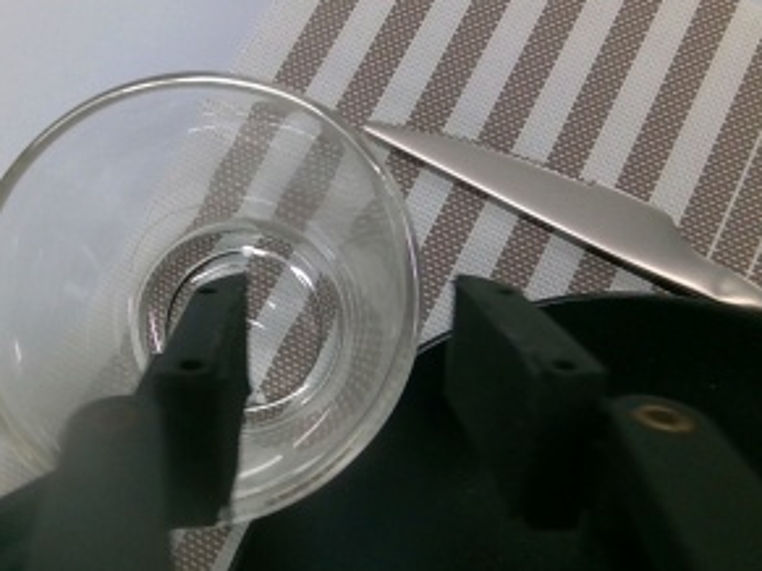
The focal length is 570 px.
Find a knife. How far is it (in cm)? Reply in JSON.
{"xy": [593, 213], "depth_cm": 17.7}
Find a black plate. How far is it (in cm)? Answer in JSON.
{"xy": [404, 533], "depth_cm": 16.0}
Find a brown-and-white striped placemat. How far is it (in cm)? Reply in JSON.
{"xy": [619, 74], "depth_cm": 18.7}
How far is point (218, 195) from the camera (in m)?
0.17
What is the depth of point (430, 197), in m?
0.18
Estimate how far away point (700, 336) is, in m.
0.15
